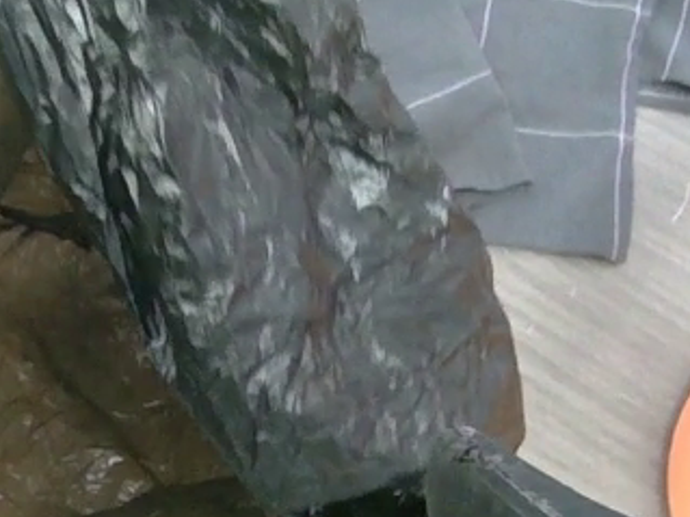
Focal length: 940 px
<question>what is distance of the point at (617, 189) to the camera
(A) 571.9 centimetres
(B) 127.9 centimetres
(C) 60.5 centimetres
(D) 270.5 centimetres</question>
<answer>C</answer>
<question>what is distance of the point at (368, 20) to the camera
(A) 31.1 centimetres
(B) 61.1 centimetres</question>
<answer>B</answer>
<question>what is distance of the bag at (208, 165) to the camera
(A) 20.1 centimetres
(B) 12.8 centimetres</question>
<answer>A</answer>
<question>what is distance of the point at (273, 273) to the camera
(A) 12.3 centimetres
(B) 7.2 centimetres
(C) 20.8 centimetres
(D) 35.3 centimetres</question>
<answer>C</answer>
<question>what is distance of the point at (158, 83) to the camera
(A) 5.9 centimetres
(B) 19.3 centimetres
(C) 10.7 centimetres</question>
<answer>B</answer>
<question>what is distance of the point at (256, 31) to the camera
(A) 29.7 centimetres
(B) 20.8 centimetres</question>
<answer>B</answer>
